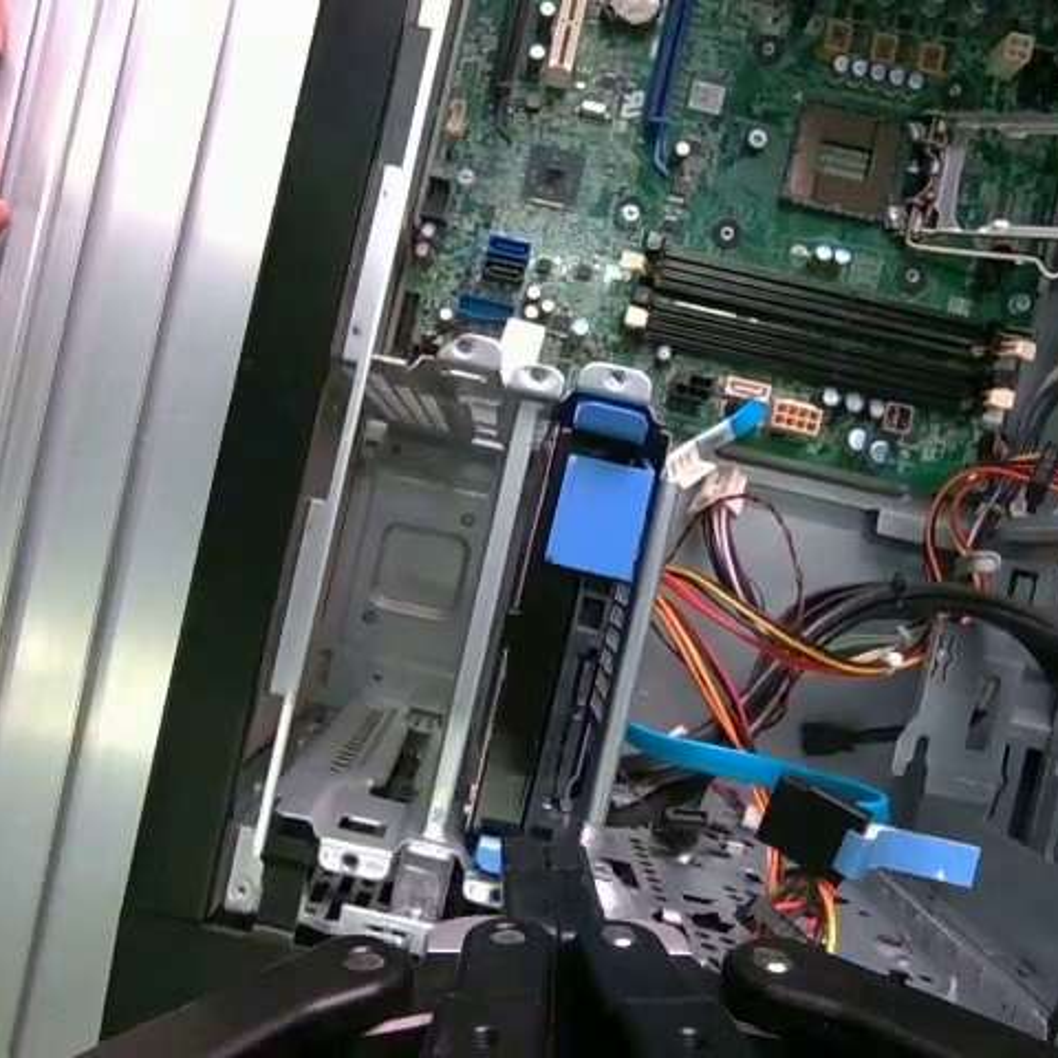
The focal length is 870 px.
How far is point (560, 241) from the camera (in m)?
0.342
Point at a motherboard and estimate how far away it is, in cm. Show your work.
Pixel: (688, 186)
Opposite edges: (442, 116), (1039, 256)
Span in the image = √((1039 − 442)² + (256 − 116)²) = 613 px
Real span ≈ 23.8 cm
Distance from the camera = focal length × real span ÷ span in the image = 870 × 23.8 ÷ 613 = 33.8 cm
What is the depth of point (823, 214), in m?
0.341
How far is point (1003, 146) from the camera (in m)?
0.339
